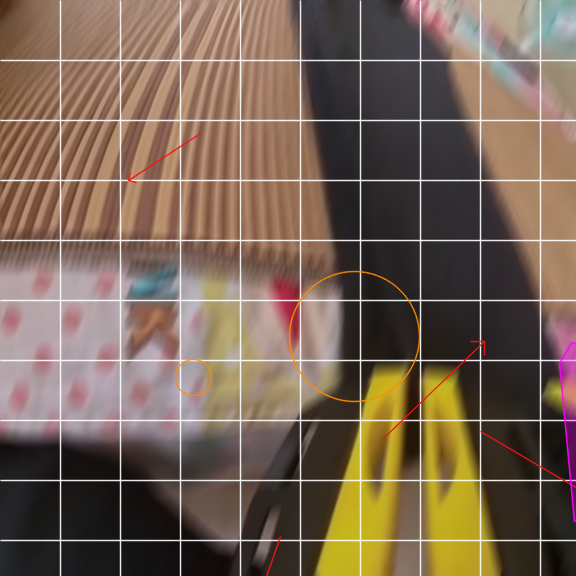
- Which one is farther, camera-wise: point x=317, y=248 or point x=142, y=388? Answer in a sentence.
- Point x=317, y=248 is the farther one.
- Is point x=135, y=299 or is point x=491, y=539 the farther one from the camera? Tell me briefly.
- Point x=135, y=299, I'd say.
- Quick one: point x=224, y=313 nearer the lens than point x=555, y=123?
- Yes.
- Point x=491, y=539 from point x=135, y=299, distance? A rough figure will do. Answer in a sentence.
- It comes to 0.20 m.
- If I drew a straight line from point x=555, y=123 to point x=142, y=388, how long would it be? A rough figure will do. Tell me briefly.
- About 1.49 m apart.
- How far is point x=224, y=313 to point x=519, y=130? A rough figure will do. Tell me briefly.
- roughly 0.82 m
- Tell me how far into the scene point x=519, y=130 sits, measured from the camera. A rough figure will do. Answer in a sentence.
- Its depth is about 0.68 m.
